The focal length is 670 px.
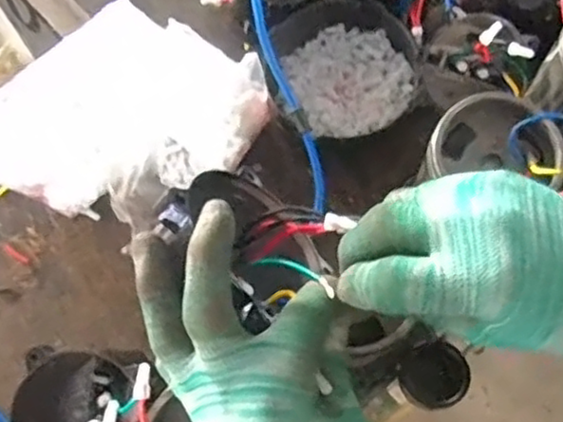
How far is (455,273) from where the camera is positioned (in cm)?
28.6

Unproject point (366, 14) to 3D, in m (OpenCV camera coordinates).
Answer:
(0.085, -0.192, 0.656)

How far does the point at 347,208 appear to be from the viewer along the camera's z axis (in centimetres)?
61.7

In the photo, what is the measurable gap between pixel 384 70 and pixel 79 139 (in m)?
0.292

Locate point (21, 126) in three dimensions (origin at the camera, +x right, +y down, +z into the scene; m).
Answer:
(-0.226, -0.073, 0.602)

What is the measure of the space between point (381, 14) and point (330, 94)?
93mm

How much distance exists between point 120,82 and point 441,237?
41.2 cm

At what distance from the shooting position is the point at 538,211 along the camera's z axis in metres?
0.306

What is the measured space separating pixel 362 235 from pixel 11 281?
1.332ft

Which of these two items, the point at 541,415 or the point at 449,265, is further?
the point at 541,415

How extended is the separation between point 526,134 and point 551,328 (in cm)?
21.3

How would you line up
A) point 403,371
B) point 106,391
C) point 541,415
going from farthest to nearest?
point 541,415 → point 403,371 → point 106,391

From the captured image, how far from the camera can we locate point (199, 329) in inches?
12.26

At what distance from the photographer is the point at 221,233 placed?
0.315 metres

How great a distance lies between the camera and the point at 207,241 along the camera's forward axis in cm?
31.2

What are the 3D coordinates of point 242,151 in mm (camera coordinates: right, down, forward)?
(-35, -55, 624)

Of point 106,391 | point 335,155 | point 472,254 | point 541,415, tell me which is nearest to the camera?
point 472,254

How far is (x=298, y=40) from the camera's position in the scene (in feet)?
2.193

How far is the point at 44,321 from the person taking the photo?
0.593 m

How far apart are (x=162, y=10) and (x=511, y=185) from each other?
1.592ft

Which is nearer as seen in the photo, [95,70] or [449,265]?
[449,265]

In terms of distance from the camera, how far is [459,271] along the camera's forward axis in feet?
0.938

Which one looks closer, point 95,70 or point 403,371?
point 403,371
